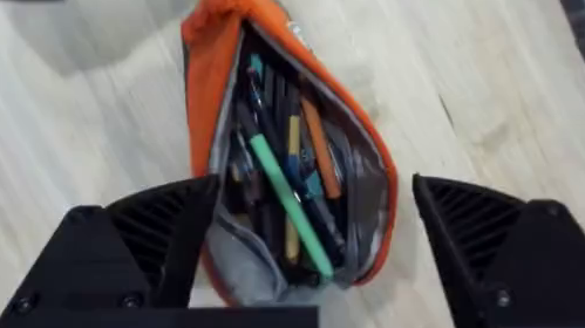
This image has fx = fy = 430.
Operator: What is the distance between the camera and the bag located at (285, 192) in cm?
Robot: 30 centimetres
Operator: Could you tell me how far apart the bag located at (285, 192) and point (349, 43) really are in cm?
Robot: 14 centimetres
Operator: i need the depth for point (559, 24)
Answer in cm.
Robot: 36 centimetres
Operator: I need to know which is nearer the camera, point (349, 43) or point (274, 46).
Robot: point (274, 46)
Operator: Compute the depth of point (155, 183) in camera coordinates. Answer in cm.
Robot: 33 centimetres
